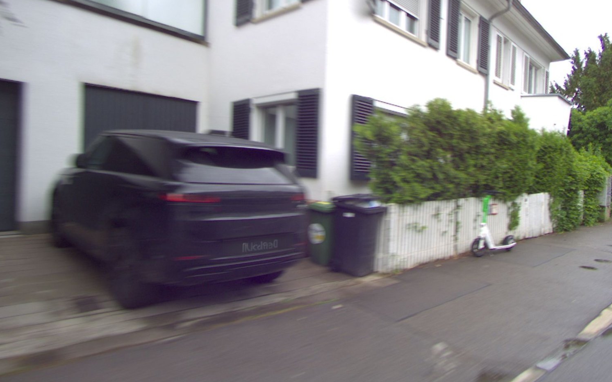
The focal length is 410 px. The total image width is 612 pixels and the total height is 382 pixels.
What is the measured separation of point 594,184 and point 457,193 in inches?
300

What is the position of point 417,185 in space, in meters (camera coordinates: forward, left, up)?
(6.11, -1.70, 0.08)

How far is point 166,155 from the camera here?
13.1ft

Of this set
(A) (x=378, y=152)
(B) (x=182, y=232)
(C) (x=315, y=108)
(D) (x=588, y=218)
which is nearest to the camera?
(B) (x=182, y=232)

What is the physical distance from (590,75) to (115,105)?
2253 cm

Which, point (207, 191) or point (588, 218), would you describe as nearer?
point (207, 191)

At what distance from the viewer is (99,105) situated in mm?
7814

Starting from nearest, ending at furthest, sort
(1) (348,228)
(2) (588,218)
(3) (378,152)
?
(1) (348,228), (3) (378,152), (2) (588,218)

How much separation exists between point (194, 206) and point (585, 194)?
12268 millimetres

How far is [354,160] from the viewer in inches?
287

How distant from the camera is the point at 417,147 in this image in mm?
6185

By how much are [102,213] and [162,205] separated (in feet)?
4.38

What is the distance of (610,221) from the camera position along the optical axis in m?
12.1

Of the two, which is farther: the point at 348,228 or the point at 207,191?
the point at 348,228

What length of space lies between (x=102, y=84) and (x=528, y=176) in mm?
8812

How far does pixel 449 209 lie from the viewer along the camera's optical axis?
6.90 metres

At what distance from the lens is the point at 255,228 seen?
3971 millimetres

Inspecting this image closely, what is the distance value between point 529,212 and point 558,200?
5.59ft

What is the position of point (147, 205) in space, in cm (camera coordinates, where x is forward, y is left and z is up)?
(381, 145, -13)

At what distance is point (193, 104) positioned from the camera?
30.2ft

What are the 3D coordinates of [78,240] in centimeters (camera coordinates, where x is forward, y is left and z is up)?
(536, 291, -60)

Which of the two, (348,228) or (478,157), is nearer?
(348,228)

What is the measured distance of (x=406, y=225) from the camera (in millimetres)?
6109
